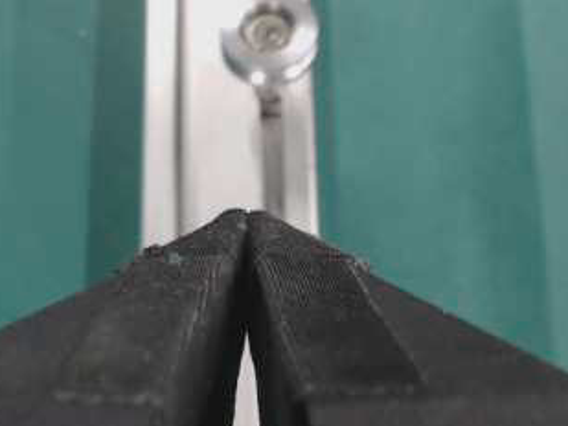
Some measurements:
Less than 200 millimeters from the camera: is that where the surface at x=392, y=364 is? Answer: Yep
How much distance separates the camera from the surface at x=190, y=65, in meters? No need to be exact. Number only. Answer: 0.44
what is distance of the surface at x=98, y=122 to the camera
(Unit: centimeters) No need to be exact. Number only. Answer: 44
